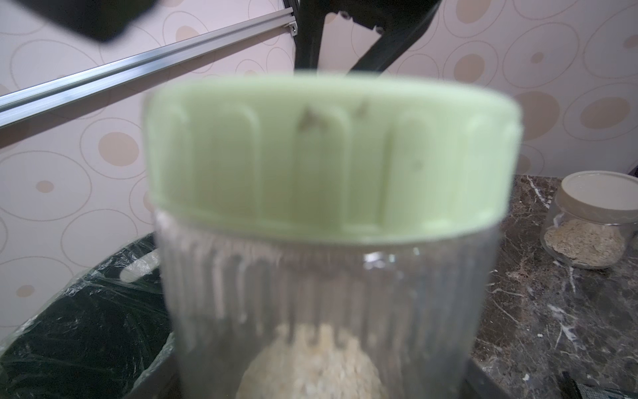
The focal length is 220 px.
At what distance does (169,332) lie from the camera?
315mm

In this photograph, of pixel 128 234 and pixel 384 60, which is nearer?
pixel 384 60

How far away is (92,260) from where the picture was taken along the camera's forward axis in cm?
41.2

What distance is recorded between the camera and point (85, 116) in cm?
37.7

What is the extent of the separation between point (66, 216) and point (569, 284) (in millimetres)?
795

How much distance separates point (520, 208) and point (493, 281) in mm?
176

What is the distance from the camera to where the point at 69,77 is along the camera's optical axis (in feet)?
1.104

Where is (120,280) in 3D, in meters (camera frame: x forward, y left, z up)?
(0.263, 0.231, -0.089)

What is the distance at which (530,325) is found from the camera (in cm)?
29.8

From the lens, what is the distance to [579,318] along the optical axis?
289 millimetres

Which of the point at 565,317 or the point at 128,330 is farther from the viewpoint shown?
the point at 565,317

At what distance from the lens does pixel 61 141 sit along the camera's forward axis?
362mm

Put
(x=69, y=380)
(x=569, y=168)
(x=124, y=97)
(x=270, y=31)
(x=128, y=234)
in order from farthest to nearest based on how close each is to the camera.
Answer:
(x=270, y=31) → (x=569, y=168) → (x=128, y=234) → (x=124, y=97) → (x=69, y=380)

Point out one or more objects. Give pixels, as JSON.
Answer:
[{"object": "beige-lidded jar", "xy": [594, 221]}]

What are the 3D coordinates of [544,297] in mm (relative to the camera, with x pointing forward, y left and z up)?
(317, -325, -131)

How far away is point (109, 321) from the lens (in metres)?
0.257

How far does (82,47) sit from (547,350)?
0.786 meters
